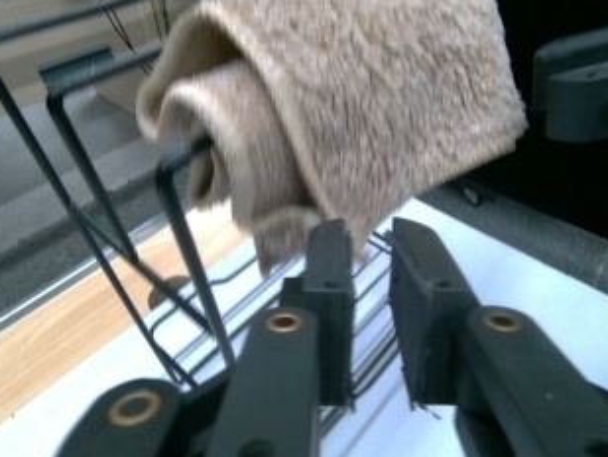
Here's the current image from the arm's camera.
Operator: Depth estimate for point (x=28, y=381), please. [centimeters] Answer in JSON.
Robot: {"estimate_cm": 35.9}
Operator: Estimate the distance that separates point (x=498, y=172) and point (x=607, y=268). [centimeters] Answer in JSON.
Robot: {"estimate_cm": 40.8}
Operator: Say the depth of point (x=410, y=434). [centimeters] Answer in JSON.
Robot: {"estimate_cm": 30.3}
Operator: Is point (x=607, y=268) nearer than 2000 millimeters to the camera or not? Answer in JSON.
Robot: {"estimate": true}
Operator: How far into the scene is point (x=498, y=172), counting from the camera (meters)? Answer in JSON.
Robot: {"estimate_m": 1.286}
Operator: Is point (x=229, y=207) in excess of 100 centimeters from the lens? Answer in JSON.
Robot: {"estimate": false}
